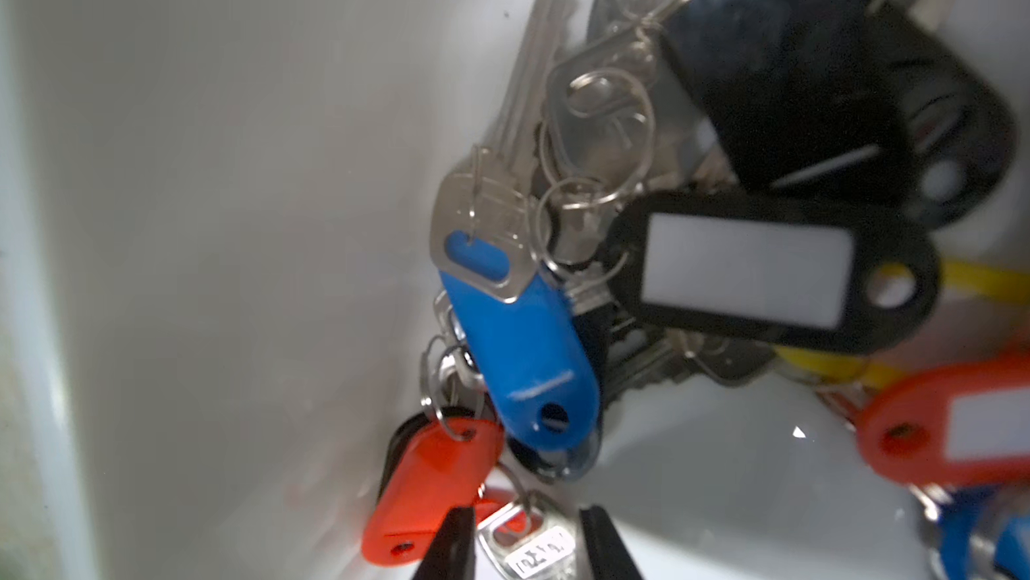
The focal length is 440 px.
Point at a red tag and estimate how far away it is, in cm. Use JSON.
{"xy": [429, 490], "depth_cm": 9.9}
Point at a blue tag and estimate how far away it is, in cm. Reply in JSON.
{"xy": [517, 360], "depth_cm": 8.9}
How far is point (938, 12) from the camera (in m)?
0.063
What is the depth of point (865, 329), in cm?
6.8
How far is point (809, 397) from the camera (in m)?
0.083
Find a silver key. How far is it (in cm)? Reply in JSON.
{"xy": [535, 551], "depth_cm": 10.9}
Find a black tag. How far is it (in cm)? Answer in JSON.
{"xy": [749, 277], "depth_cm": 7.2}
